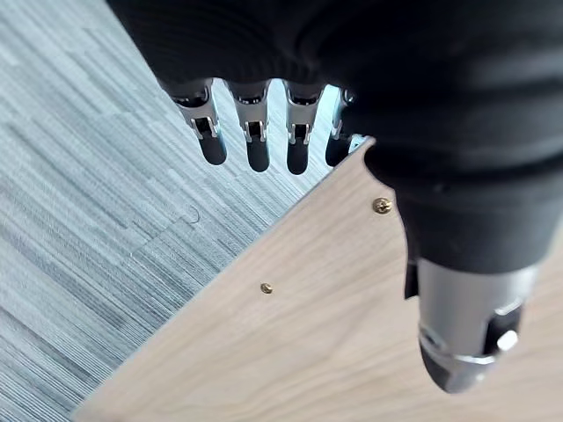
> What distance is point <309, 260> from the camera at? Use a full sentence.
Looking through the camera, point <309, 260> is about 0.172 m away.
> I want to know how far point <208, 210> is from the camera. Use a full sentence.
Measured from the camera, point <208, 210> is 1.120 m away.
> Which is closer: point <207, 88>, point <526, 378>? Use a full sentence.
Depth-wise, of point <207, 88> and point <526, 378>, the nearer is point <207, 88>.
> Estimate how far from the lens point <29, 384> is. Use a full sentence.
The distance from the camera to point <29, 384> is 0.508 m.
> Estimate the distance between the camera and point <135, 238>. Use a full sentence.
As far as I can tell, point <135, 238> is 0.834 m from the camera.
